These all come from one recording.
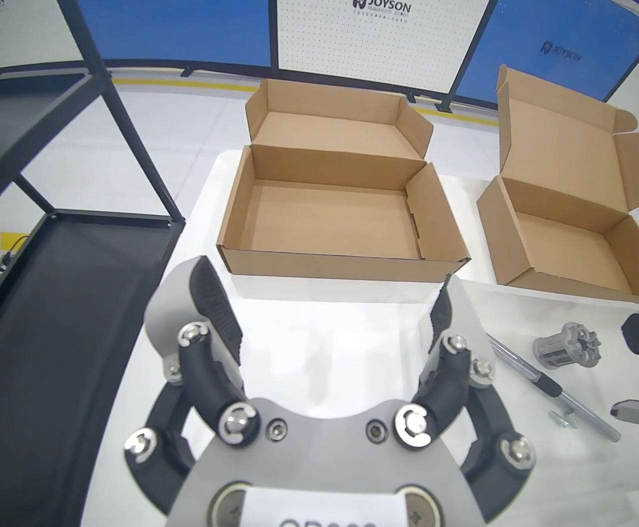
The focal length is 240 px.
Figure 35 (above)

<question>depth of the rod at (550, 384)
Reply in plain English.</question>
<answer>It's 285 millimetres away.</answer>
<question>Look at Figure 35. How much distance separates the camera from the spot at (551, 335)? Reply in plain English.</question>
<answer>The spot at (551, 335) sits about 325 millimetres away.</answer>
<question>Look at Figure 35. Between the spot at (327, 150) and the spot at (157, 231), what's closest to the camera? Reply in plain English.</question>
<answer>The spot at (327, 150), it seems.</answer>
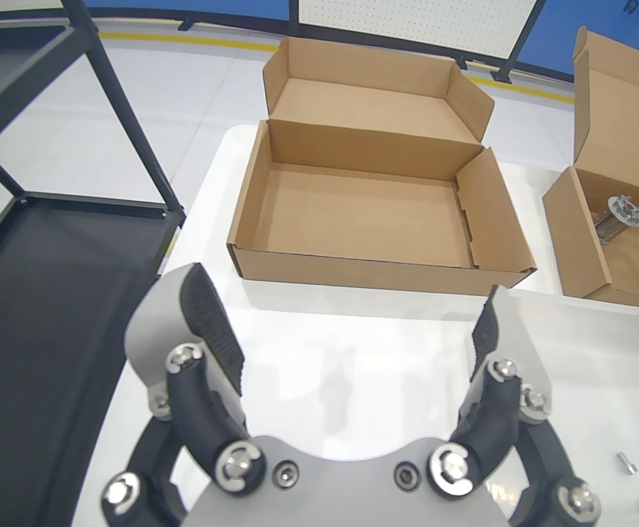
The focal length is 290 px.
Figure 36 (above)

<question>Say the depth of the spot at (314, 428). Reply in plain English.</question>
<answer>The camera is 264 millimetres from the spot at (314, 428).</answer>
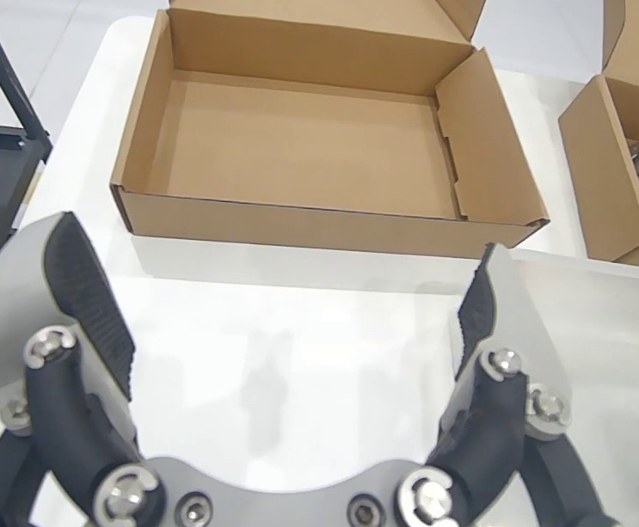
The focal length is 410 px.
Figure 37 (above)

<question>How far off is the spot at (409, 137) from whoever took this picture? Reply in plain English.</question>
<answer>That's 434 millimetres.</answer>
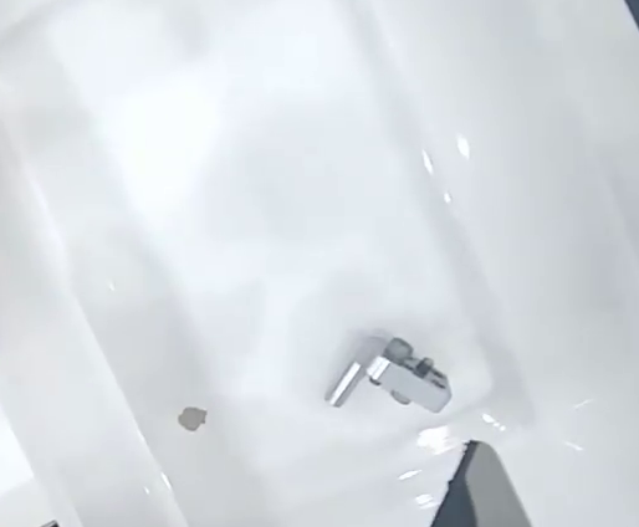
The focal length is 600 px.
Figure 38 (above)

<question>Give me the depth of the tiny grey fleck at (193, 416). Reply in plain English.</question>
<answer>Maybe 273 millimetres.</answer>
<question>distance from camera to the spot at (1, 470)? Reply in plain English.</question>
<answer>Depth: 262 millimetres.</answer>
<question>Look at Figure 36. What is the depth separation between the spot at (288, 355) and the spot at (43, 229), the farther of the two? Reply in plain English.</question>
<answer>About 315 millimetres.</answer>
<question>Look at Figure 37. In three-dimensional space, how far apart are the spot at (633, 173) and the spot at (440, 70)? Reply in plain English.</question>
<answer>I'd say 201 millimetres.</answer>
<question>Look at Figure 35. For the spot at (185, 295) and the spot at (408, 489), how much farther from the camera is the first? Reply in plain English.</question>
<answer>32 millimetres farther.</answer>
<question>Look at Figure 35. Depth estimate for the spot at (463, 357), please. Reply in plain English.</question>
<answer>Looks like 75 millimetres.</answer>
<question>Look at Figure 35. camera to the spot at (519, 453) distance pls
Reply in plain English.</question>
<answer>61 millimetres, roughly.</answer>
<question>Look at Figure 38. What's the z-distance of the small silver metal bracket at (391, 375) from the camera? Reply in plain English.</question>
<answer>It's 275 millimetres away.</answer>
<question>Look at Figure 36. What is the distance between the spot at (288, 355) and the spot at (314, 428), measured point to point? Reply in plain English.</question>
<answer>Somewhere around 74 millimetres.</answer>
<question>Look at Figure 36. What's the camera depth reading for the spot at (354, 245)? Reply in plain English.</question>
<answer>375 millimetres.</answer>
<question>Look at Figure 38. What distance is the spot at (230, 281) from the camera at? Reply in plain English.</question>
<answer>279 millimetres.</answer>
